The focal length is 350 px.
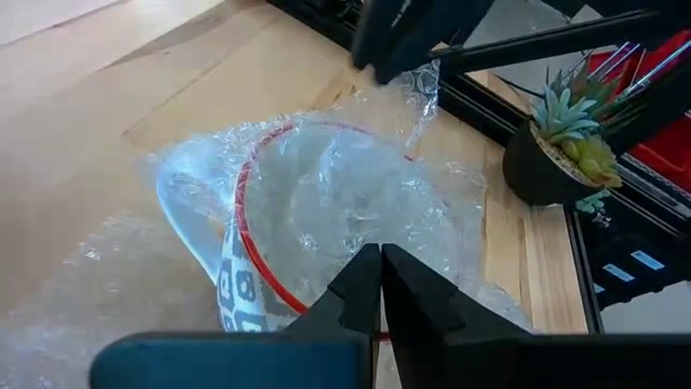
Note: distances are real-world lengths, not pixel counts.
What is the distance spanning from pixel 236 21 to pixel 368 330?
355 millimetres

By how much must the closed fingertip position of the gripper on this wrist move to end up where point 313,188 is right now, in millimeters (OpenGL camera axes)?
(-23, 23, -19)

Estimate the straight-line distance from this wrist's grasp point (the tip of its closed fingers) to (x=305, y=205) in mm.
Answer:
34

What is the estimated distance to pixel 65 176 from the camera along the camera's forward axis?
18.8cm

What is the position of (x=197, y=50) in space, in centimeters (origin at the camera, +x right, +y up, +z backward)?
(-12.6, 12.3, -28.8)

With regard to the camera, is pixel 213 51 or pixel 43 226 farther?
pixel 213 51

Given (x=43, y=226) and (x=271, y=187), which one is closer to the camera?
(x=271, y=187)

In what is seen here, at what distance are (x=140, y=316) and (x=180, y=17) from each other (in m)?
0.257

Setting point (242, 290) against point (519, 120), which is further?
point (519, 120)

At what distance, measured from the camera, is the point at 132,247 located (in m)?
0.183

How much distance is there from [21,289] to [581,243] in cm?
45.6

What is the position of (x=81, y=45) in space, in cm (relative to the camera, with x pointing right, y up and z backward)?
(-18.6, 10.6, -24.1)

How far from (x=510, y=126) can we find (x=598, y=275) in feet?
0.895

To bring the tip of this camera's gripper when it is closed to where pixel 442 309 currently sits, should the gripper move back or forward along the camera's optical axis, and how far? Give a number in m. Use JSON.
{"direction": "back", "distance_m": 0.044}

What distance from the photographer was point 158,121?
23.3 cm

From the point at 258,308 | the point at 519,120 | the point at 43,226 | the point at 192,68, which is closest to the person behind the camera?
the point at 258,308

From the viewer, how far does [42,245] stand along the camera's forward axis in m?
0.166

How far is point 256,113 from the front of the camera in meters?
0.277

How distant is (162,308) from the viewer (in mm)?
173

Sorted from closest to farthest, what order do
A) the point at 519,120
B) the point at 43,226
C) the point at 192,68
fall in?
the point at 43,226 → the point at 192,68 → the point at 519,120

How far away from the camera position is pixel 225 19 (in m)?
0.327

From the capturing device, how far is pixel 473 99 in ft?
1.370

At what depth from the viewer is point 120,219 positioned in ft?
0.617

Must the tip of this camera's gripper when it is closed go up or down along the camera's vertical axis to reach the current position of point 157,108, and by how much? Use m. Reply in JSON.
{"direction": "up", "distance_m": 0.081}

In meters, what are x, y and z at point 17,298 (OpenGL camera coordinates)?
(-0.145, -0.044, -0.152)

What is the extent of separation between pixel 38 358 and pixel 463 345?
17.9cm

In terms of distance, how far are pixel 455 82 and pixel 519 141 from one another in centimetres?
10.9
